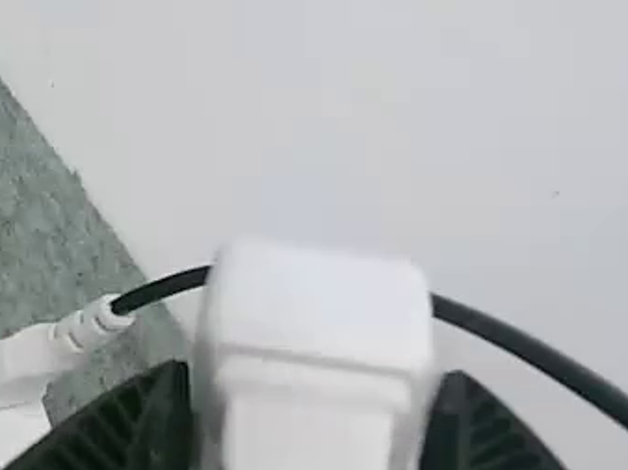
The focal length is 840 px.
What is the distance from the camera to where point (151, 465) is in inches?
4.31

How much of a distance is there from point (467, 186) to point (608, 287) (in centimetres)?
5.4

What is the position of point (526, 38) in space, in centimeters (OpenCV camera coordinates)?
(6.2, -5.8, 24.8)

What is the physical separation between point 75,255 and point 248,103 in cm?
7.2

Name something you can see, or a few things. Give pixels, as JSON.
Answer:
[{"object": "white connector", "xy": [316, 318]}]

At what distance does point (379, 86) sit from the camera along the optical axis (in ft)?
0.837

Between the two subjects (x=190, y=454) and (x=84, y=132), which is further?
(x=84, y=132)

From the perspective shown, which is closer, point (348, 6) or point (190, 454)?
point (190, 454)

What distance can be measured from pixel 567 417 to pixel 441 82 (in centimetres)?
12.0

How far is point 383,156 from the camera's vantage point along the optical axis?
26.2 cm

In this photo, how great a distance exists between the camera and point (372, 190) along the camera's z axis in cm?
26.5

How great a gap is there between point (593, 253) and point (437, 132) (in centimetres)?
6.1

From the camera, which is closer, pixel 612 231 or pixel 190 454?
pixel 190 454

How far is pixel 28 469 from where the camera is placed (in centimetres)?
9.7

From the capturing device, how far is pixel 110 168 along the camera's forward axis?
276 mm

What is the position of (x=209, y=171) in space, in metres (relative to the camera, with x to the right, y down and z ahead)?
(-0.034, -0.021, 0.271)

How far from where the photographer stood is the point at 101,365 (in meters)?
0.245

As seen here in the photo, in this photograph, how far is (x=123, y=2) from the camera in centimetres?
25.7
